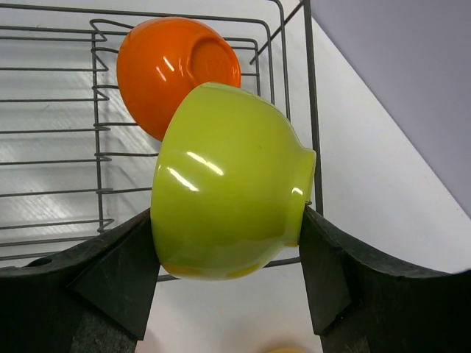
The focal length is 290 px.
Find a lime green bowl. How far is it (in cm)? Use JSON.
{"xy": [232, 187], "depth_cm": 11.7}
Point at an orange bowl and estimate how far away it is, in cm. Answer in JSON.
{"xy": [169, 55], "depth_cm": 21.7}
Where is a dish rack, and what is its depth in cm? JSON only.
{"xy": [74, 151], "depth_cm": 30.2}
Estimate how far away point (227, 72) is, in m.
0.240
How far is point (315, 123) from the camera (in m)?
0.240
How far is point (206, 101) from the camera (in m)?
0.129
